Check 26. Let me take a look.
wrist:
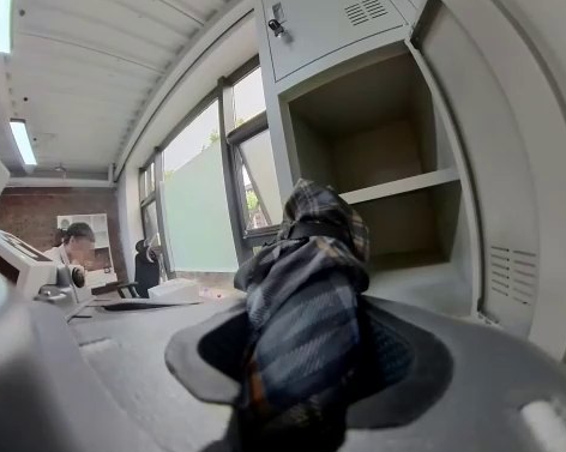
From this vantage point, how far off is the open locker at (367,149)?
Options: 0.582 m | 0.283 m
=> 0.582 m
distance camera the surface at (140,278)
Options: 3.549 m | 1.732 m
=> 1.732 m
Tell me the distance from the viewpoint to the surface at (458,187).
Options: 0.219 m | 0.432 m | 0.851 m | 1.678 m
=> 0.219 m
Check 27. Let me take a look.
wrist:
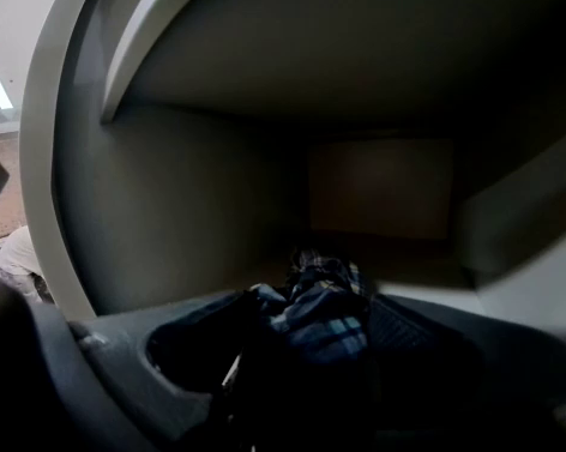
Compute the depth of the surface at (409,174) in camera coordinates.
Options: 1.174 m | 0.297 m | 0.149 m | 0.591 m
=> 0.297 m
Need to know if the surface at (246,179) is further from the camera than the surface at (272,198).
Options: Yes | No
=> No
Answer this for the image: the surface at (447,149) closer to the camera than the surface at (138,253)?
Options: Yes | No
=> No
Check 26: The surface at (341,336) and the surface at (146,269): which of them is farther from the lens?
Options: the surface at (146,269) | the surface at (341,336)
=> the surface at (146,269)
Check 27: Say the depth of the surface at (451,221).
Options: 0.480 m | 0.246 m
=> 0.246 m
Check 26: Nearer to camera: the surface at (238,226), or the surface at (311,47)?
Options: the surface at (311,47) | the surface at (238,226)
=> the surface at (311,47)
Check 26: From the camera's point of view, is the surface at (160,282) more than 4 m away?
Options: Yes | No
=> No
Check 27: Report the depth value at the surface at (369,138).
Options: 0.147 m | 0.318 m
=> 0.318 m
